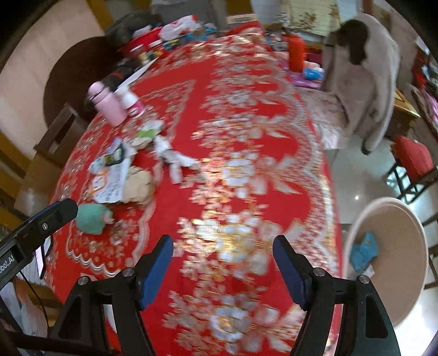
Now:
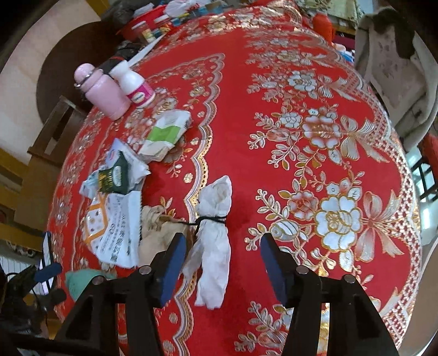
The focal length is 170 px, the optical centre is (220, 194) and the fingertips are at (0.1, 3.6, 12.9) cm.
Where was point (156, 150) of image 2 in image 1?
[142, 141]
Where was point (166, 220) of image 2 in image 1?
[141, 170]
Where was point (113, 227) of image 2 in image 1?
[110, 184]
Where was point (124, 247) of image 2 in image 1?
[115, 192]
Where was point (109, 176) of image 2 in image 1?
[111, 156]
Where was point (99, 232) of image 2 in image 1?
[100, 188]
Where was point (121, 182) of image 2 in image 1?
[120, 157]
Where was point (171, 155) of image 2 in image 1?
[149, 146]
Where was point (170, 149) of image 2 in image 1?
[149, 142]
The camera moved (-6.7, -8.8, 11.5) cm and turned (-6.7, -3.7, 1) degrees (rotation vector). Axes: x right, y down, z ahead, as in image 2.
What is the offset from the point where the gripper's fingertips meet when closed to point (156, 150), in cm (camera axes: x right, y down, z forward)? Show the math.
Match in image 1: (142, 141)
Lens distortion: too large to triangulate
Estimated depth ≈ 19.0 cm
Right of the camera ≈ -7.7 cm
Down from the camera ≈ -5.3 cm
From the fingertips = (right, down, depth) - fingertips = (-7.7, -5.3, 19.0) - (0.1, 3.6, 12.9) = (-7.8, -8.9, 6.1) cm
Between the fingers? no
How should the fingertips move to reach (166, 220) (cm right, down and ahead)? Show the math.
Match in image 1: (141, 170)
Lens distortion: too large to triangulate
Estimated depth ≈ 14.2 cm
Right of the camera ≈ -4.7 cm
Down from the camera ≈ 2.3 cm
From the fingertips = (right, down, depth) - fingertips = (-4.7, 2.3, 14.2) - (0.1, 3.6, 12.9) = (-4.8, -1.3, 1.3) cm
Between the fingers? no
